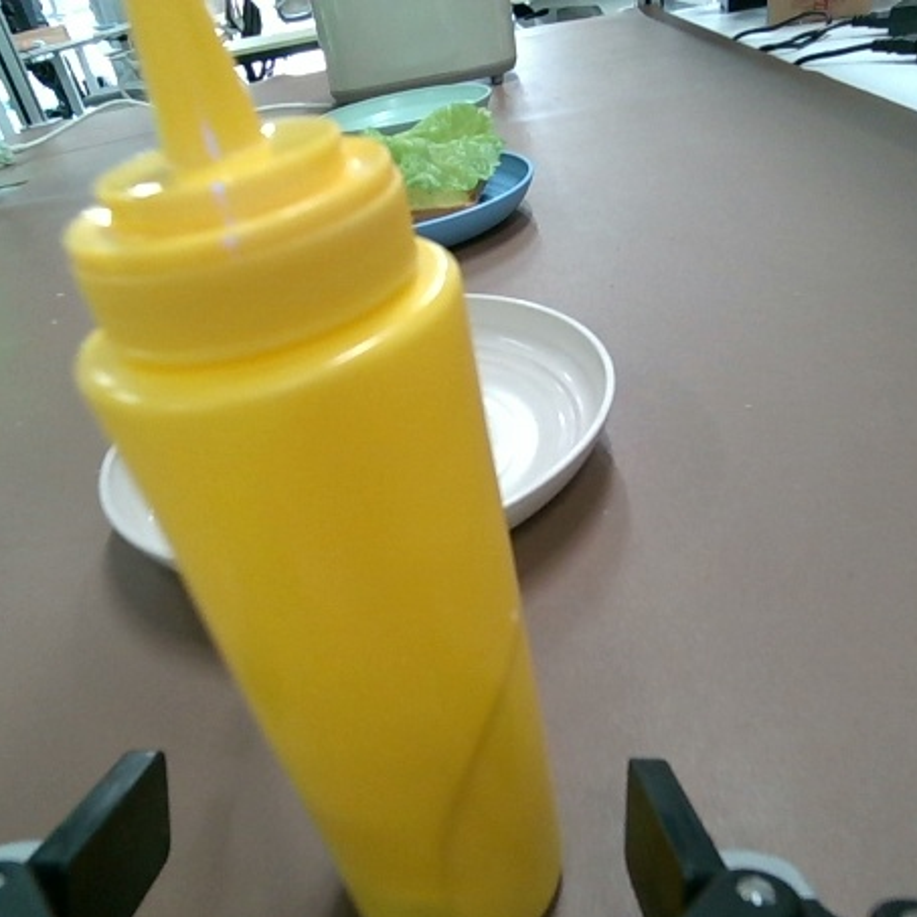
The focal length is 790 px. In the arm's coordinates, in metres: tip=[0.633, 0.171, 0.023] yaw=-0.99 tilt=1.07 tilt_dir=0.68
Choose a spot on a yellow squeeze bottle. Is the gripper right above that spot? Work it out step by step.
Yellow squeeze bottle: pixel (278, 375)
Spot straight below the gripper: (430, 841)
Error right in the image ≈ 0.012 m (measured parallel to the ground, though from here the point appears left of the landing spot)
Error up in the image ≈ -0.029 m (measured parallel to the ground, though from here the point appears above the landing spot)
Image right, in the arm's axes = (cos(yaw), sin(yaw)) = (cos(-0.99), sin(-0.99)) = (0.549, -0.836)
Image up, in the arm's axes = (-sin(yaw), cos(yaw)) = (0.836, 0.549)
Move = error right · image right + error up · image up = 0.012 · (0.549, -0.836) + (-0.029) · (0.836, 0.549) = (-0.018, -0.026) m
Goal = tip + move = (0.633, 0.171) + (-0.018, -0.026) = (0.615, 0.145) m
Distance to move = √((-0.018)² + (-0.026)²) = 0.032 m
Lined up (within 0.02 m)? 0.032 ≥ 0.02, so no
